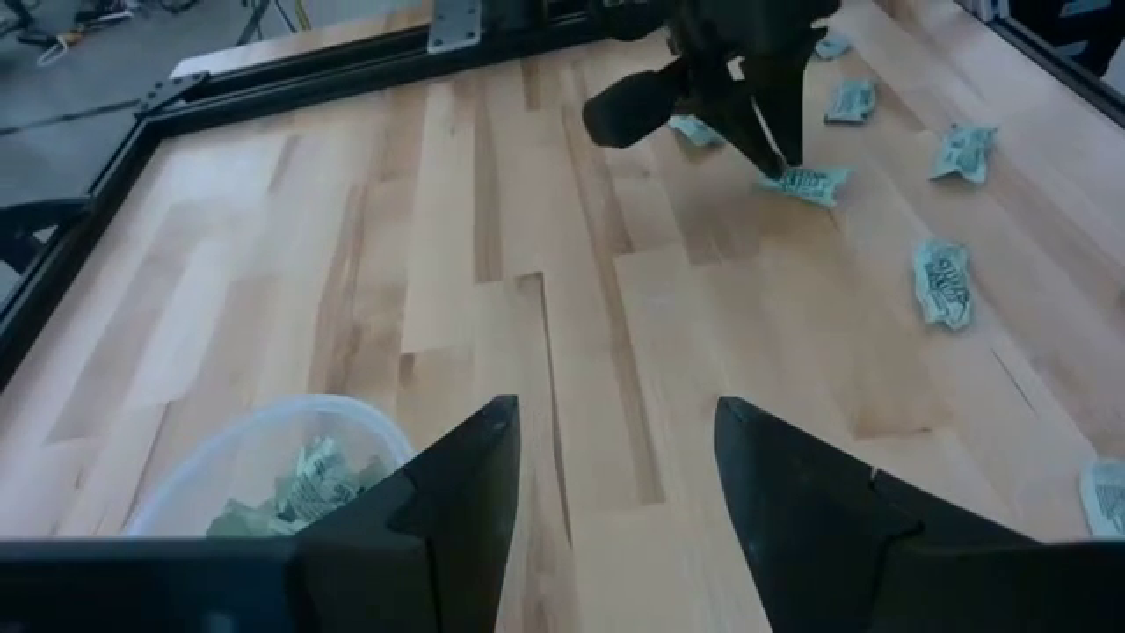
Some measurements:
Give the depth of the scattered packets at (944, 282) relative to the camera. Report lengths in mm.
approx. 287 mm

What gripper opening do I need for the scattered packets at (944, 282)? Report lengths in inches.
approx. 1 in

